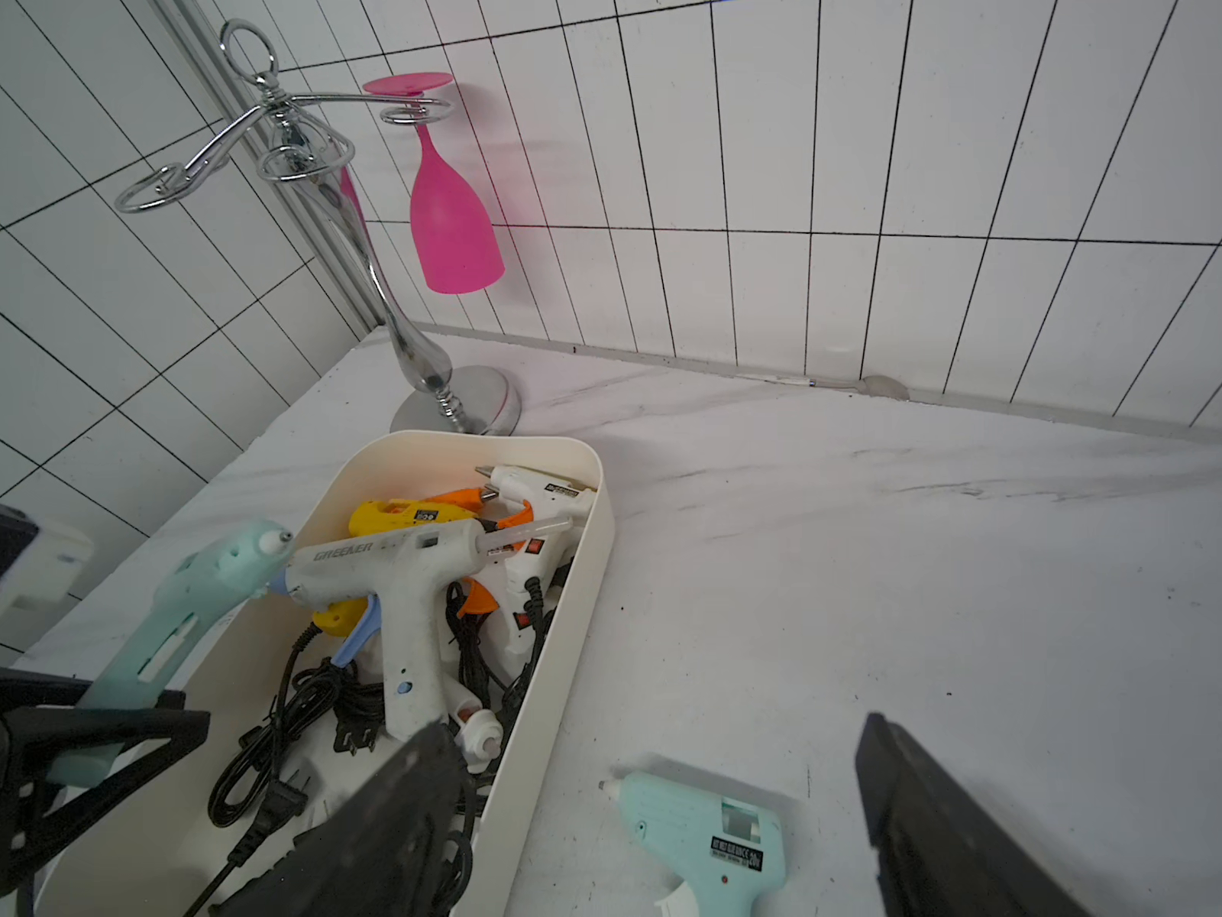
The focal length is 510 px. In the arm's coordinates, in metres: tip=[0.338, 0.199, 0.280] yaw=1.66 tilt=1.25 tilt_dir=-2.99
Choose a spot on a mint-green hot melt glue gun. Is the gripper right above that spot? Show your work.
Mint-green hot melt glue gun: at (224, 575)
Spot straight below the gripper: (745, 916)
Offset right in the picture ~ -0.232 m
Offset up in the picture ~ 0.104 m
Picture right, in the arm's axes = (cos(yaw), sin(yaw)) = (cos(1.66), sin(1.66)) = (-0.089, 0.996)
Picture up, in the arm's axes = (-sin(yaw), cos(yaw)) = (-0.996, -0.089)
Move = offset right * picture right + offset up * picture up = -0.232 * (-0.089, 0.996) + 0.104 * (-0.996, -0.089) = (-0.083, -0.240) m
New position = tip + move = (0.338, 0.199) + (-0.083, -0.240) = (0.255, -0.041) m
Length of the move = sqrt((-0.083)**2 + (-0.240)**2) = 0.254 m
Lined up (within 0.02 m)? 0.254 >= 0.02, so no
